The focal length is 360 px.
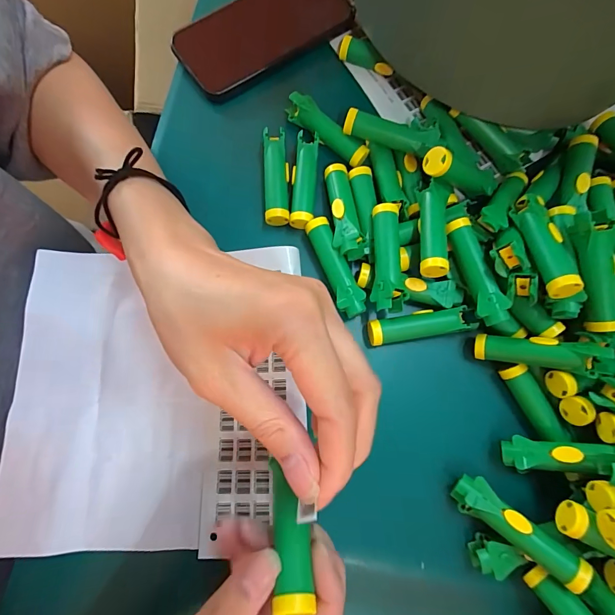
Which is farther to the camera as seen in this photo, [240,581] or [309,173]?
[309,173]

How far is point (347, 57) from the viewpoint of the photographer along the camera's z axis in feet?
1.09

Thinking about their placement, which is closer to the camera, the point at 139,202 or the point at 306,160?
the point at 139,202

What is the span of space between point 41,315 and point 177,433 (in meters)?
0.13

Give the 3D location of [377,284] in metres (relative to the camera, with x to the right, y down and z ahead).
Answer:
(0.051, -0.017, 0.263)

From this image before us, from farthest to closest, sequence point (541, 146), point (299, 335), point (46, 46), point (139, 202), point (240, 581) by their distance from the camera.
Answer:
point (541, 146) → point (46, 46) → point (139, 202) → point (240, 581) → point (299, 335)

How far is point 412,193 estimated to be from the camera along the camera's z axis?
292 millimetres

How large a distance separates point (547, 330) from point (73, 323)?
13.56 inches

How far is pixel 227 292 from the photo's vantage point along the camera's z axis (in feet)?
0.50

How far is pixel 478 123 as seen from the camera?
0.30 m

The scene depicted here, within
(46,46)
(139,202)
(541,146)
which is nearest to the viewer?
(139,202)

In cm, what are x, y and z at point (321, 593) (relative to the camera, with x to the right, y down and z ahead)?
(0.6, 13.0, 16.5)

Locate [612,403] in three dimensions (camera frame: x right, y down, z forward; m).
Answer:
(0.194, 0.061, 0.231)

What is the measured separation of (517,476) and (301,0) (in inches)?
17.62

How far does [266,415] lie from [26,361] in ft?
0.71

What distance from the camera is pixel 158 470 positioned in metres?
0.26

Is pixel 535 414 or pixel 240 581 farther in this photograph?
pixel 535 414

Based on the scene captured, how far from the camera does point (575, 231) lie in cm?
24.6

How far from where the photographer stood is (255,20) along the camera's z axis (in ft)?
1.09

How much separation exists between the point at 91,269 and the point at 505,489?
0.35m

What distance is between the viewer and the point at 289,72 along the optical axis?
1.111ft

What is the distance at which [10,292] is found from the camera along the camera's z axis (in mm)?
278

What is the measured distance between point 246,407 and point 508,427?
21.8 cm
